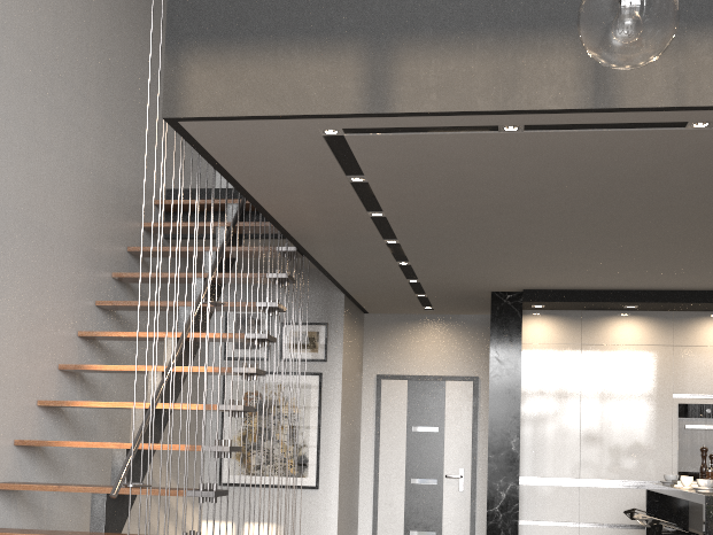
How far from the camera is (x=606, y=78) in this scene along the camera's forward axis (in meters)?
3.90

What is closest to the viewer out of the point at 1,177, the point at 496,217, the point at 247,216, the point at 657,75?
the point at 657,75

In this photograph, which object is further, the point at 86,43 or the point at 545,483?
the point at 545,483

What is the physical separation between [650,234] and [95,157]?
11.3 ft

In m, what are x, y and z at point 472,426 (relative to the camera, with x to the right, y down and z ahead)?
(1.10, 1.51, 9.42)

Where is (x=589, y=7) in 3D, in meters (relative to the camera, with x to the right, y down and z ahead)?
(0.43, -0.47, 1.91)

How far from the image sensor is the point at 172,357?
4.32 m

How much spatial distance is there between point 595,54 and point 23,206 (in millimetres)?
4149

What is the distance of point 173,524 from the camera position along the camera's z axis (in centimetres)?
773

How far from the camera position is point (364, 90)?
4.04 m

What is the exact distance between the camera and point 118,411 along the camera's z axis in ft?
21.9

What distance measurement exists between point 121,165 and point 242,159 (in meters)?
2.38

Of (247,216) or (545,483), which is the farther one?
(545,483)

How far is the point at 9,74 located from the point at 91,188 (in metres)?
1.12

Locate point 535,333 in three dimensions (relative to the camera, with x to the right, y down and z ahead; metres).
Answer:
(1.51, 0.56, 8.45)

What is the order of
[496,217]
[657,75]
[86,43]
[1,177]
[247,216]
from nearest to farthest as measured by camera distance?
[657,75]
[1,177]
[496,217]
[86,43]
[247,216]

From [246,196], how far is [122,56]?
2056mm

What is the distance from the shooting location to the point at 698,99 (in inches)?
151

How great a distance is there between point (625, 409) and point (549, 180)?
390 cm

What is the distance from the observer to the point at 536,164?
4.64m

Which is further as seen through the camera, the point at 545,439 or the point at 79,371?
the point at 545,439

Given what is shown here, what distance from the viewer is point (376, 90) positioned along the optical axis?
159 inches

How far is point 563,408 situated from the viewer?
27.2 feet
